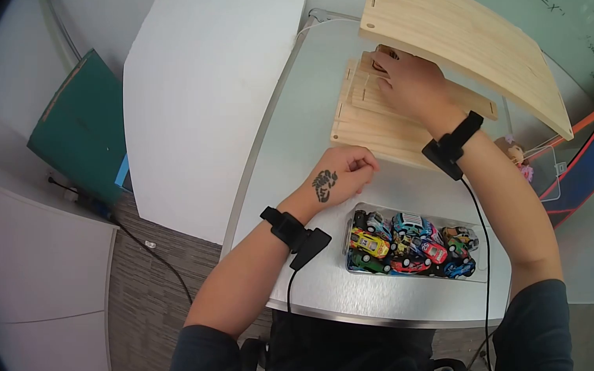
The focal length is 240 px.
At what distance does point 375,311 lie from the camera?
1.110 ft

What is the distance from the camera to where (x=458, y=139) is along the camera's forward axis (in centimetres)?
24.1

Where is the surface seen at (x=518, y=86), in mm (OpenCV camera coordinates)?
(246, -118, 168)

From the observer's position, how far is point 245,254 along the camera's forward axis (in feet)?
1.01

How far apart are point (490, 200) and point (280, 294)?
32.9 cm

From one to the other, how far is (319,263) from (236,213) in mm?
155

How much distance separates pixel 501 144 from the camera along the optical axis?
0.35 meters

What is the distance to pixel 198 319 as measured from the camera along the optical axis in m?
0.27

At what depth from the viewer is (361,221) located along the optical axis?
1.140 ft

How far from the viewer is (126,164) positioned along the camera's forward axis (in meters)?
0.87

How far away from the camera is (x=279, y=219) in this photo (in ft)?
1.04

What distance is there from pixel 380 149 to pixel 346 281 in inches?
9.15

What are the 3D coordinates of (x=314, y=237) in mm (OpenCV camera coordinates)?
(25, 74, 340)

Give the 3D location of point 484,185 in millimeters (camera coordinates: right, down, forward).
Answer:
(230, -1, 232)

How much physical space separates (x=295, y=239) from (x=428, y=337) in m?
0.47

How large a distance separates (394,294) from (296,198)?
0.23m

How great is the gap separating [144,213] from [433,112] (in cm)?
119.4

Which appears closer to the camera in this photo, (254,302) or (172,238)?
(254,302)

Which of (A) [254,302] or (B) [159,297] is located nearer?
(A) [254,302]

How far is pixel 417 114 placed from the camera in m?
0.28
